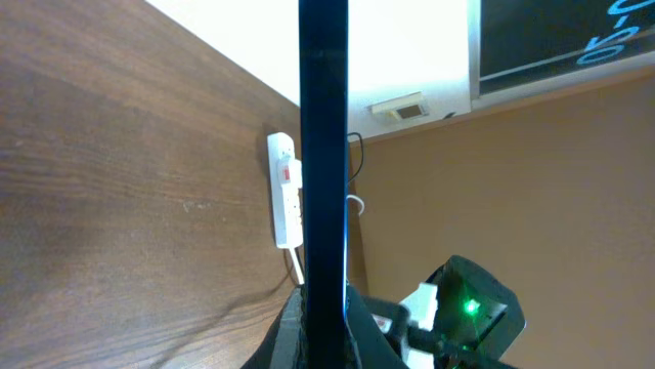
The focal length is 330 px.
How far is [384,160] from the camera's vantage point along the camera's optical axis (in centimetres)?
98.6

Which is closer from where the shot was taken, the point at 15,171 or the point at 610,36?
the point at 15,171

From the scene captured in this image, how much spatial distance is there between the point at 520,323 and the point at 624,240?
69.3 centimetres

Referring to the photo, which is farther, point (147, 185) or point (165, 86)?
point (165, 86)

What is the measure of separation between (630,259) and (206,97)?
0.910 metres

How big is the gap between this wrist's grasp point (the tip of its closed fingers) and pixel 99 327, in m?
0.296

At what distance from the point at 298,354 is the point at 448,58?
66.5 cm

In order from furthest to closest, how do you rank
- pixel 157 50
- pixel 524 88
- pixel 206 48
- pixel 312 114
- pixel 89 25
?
pixel 524 88, pixel 206 48, pixel 157 50, pixel 89 25, pixel 312 114

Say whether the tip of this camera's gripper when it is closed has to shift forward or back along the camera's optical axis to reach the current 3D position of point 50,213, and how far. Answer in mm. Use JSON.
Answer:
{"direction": "forward", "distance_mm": 177}

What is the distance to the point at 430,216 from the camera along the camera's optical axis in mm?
911

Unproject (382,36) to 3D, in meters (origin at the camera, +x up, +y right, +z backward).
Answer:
(0.240, 0.087, -0.533)

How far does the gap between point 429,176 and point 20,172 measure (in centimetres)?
84.7

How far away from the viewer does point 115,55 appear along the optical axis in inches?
13.82

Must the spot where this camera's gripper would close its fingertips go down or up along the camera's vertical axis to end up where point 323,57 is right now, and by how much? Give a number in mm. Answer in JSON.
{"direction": "up", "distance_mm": 58}

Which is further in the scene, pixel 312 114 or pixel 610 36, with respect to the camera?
pixel 610 36

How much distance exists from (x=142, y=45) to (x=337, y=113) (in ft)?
1.368

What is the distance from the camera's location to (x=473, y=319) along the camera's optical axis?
24.7 centimetres

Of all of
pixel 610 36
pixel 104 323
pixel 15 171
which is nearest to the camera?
pixel 15 171

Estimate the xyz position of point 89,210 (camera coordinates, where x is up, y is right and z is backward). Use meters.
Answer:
(-0.023, -0.218, -0.300)

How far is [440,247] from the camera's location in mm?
892

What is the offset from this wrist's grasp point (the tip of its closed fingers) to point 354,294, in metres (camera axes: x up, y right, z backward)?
(0.006, 0.008, 0.011)

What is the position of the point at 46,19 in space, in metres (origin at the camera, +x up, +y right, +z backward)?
(0.148, -0.253, -0.296)

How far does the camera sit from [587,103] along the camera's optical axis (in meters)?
0.784

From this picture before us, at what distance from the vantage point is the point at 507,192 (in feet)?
2.743

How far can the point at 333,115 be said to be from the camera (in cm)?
6.5

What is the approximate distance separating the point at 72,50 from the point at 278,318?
36.8 cm

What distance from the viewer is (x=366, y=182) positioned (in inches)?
39.40
